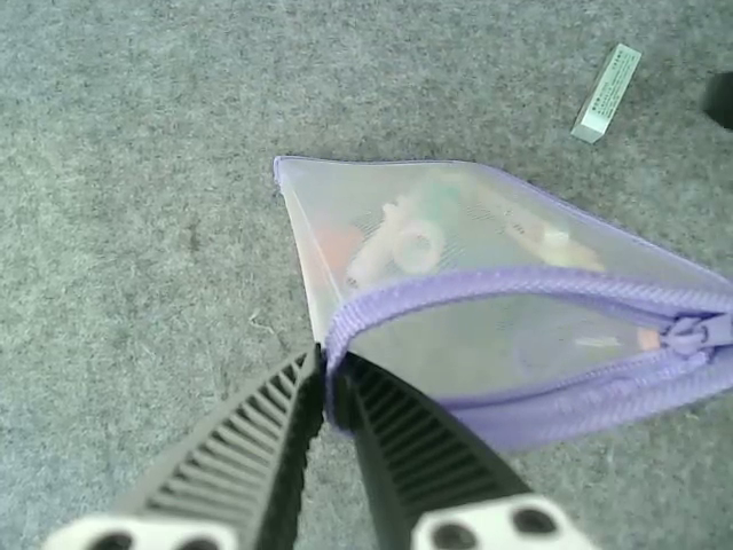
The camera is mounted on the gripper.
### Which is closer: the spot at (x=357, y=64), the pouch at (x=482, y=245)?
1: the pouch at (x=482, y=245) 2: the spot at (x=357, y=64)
1

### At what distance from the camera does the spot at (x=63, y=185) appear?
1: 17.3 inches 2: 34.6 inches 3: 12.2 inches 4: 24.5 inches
3

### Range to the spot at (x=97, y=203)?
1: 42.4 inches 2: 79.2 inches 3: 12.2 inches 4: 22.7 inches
3

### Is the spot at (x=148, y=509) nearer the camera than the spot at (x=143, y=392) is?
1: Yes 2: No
1

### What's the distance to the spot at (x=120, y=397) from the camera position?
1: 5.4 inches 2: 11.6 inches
2

